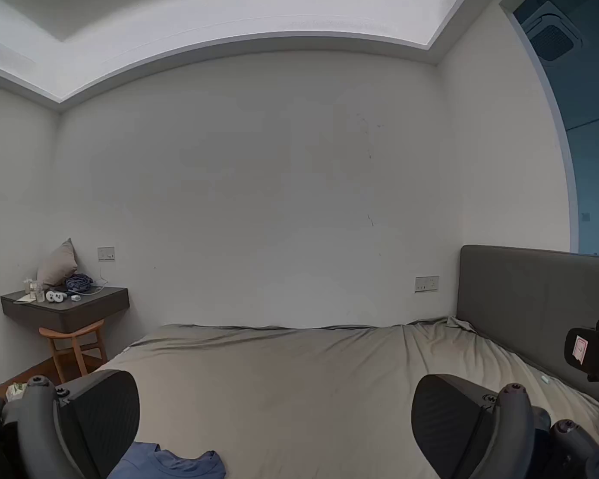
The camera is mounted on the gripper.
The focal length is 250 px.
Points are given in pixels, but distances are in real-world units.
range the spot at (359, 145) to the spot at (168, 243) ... 136 centimeters
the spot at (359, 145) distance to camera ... 143 centimeters
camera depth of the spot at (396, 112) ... 142 centimeters
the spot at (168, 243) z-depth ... 143 centimeters
